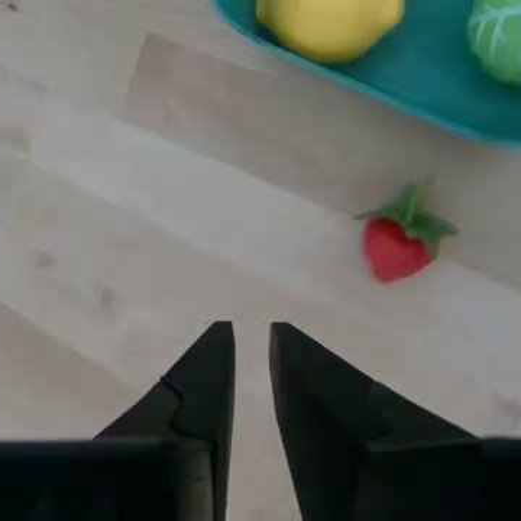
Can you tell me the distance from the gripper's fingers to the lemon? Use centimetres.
13.5
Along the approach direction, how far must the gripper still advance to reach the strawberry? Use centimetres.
8.7
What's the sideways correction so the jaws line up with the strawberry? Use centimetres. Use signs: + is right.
6.6
